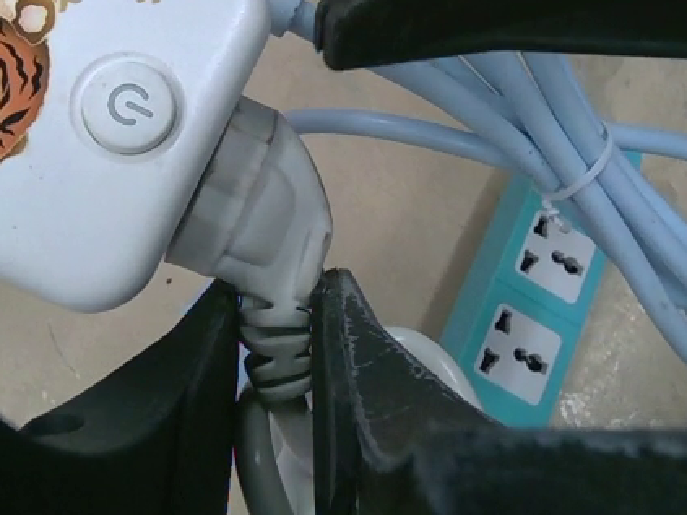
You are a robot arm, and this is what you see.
> Toward which side of the image, left or right, must the socket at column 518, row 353 move to be horizontally centred?
a: left b: right
a
> Looking at this image, is the socket too wide for a gripper whose fingers open to 20 millimetres?
a: No b: Yes
b
